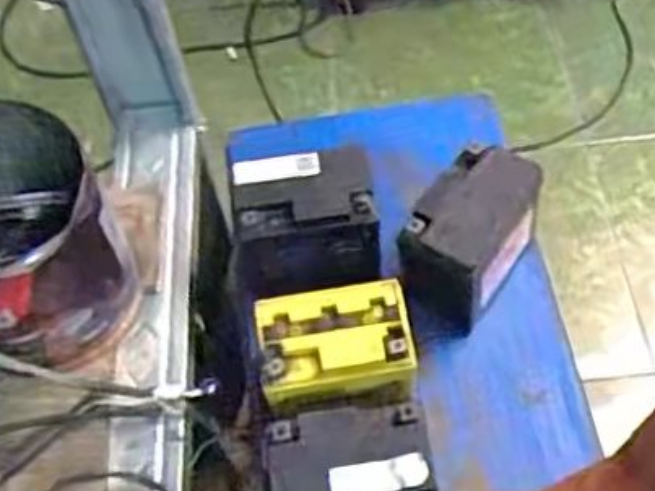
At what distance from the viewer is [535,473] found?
27.16 inches

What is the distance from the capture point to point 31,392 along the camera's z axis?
71.8 cm

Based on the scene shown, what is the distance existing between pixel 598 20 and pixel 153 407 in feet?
3.65

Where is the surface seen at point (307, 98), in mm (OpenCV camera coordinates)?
(-32, -244, 1539)

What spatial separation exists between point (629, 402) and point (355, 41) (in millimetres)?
748

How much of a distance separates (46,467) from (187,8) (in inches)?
42.80

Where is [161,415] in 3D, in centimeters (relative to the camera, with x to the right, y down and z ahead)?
(-12.6, 12.9, 71.4)

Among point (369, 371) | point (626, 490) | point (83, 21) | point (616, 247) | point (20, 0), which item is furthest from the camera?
point (20, 0)

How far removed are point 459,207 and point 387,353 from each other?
125mm

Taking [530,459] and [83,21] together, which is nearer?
[530,459]

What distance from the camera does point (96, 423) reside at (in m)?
0.70

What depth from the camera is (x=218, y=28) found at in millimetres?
1597

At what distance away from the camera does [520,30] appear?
152.5 cm

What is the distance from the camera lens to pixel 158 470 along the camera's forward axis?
2.297ft

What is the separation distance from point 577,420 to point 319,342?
0.723ft

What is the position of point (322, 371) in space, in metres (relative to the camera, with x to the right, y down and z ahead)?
(-0.003, 0.090, 0.665)

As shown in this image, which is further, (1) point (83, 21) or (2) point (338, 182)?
(1) point (83, 21)

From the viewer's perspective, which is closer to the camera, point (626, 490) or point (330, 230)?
point (626, 490)

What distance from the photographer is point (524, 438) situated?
700 mm

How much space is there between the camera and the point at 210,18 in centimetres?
160.7

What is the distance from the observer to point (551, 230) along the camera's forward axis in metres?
1.33

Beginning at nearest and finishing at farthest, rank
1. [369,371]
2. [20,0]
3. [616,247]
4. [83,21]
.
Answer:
[369,371], [83,21], [616,247], [20,0]

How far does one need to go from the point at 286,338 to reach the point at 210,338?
26.1 cm
